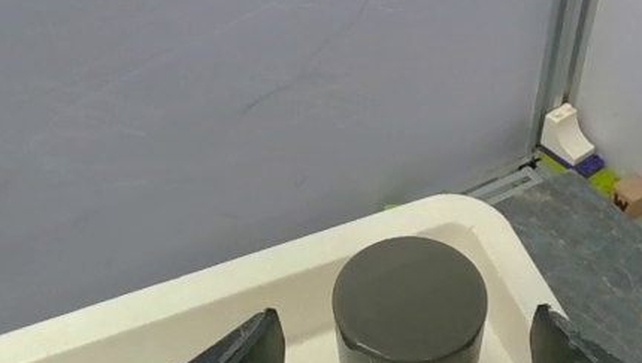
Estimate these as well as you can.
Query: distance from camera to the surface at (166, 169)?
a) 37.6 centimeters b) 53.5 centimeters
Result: b
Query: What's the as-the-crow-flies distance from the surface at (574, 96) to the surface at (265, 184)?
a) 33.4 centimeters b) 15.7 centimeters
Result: a
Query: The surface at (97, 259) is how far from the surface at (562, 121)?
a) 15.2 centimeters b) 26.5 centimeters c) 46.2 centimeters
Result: c
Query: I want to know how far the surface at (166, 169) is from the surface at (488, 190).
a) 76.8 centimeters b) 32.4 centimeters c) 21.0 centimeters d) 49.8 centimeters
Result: b
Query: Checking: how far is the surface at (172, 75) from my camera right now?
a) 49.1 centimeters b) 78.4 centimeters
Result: a
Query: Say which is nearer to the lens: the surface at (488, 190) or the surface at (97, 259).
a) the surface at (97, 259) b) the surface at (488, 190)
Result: a
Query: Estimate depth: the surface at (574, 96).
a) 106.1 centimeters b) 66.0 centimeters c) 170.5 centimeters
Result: b
